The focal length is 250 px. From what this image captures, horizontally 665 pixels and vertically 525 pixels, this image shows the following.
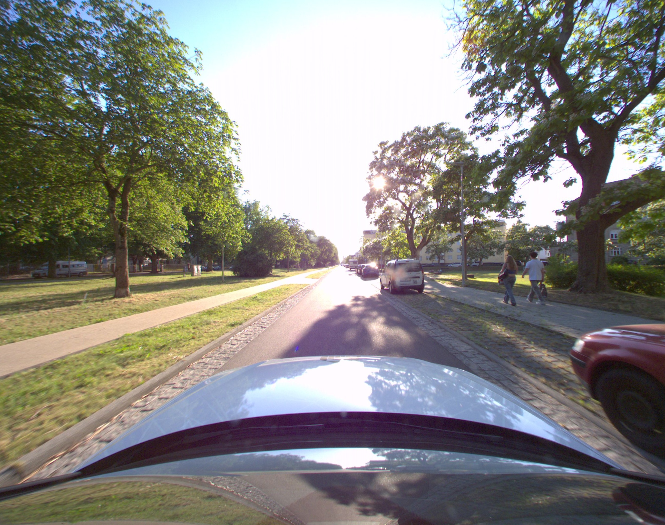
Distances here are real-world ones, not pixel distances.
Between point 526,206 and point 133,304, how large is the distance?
746 inches

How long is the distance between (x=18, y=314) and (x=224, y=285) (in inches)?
378

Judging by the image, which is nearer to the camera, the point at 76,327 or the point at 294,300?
the point at 76,327

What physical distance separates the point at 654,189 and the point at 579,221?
5.37 feet

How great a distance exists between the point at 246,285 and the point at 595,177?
58.8 ft

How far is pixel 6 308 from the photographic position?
741cm

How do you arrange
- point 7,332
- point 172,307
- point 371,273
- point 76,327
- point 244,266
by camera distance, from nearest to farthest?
point 7,332 < point 76,327 < point 172,307 < point 244,266 < point 371,273

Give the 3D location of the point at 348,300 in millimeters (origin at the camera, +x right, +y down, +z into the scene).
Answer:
(481, 1645, 10460)

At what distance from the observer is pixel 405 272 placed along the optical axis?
1247 centimetres

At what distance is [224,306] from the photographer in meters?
8.71

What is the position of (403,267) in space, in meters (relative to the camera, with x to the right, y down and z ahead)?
(3.32, 0.32, 12.50)

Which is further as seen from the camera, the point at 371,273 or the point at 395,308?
the point at 371,273

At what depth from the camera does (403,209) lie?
105 feet

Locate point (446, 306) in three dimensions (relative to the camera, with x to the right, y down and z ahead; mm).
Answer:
(3752, 1546, 8582)

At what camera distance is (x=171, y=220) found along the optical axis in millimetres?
12387

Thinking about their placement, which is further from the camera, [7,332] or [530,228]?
[530,228]

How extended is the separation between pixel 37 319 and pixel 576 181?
17.3 meters

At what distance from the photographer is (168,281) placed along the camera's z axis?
21202 millimetres

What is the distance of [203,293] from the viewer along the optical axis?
12.2m

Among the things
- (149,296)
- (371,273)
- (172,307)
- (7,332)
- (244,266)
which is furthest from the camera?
(371,273)

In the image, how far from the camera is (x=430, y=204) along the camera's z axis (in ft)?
76.1

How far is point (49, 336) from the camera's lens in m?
4.92

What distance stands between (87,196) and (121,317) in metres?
6.52
